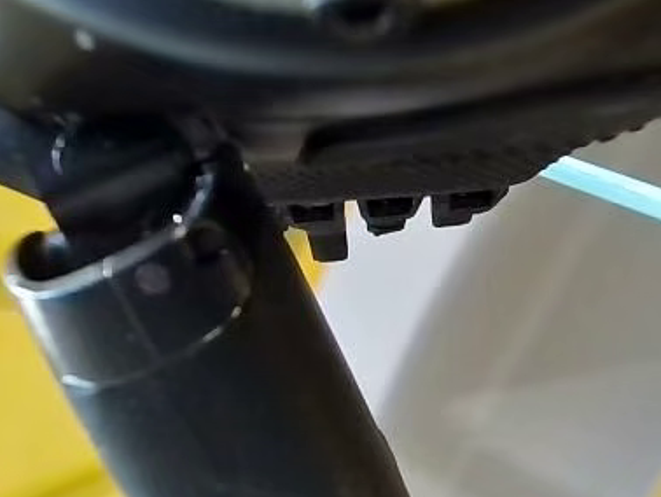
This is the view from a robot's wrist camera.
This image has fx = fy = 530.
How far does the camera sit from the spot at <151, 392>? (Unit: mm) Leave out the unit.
57

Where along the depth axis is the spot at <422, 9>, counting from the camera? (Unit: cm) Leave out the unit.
4.9

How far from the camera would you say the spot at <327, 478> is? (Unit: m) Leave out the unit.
0.062

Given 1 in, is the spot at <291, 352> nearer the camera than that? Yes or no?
No

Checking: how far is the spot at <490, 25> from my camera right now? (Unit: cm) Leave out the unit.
5.0

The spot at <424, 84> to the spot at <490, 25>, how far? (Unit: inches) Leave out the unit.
0.3

